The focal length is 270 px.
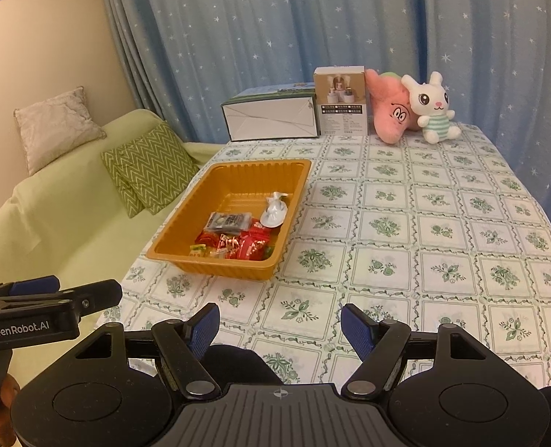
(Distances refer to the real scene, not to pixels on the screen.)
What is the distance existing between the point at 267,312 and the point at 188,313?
119 millimetres

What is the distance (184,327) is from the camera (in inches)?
3.71

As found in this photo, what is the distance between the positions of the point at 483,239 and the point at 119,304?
0.62 metres

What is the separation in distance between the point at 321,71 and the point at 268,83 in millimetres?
470

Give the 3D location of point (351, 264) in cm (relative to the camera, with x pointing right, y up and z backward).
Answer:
(11.0, -5.8, -38.6)

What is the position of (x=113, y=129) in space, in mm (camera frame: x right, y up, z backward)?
(-865, 517, -1233)

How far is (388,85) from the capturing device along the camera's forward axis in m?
0.62

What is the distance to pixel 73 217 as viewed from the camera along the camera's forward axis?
1.09m

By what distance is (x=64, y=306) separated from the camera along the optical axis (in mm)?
100

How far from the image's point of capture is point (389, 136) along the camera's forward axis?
2.031ft

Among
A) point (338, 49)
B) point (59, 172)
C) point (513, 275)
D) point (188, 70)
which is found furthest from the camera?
point (188, 70)

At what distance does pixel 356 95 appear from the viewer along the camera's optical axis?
640mm

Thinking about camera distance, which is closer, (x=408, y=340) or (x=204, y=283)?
(x=408, y=340)

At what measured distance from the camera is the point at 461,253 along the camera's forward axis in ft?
1.16

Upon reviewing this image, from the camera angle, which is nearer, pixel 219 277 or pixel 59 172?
pixel 219 277

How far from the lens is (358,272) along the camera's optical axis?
37.3cm

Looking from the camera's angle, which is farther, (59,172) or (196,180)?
(59,172)

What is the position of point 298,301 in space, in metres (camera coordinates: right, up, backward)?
(0.031, -0.104, -0.357)

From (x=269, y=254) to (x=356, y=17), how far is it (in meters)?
0.86

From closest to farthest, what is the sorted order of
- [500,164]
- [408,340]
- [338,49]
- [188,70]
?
1. [408,340]
2. [500,164]
3. [338,49]
4. [188,70]

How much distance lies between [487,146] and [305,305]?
0.68 m

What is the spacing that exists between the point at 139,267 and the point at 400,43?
3.004ft

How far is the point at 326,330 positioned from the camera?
315 mm
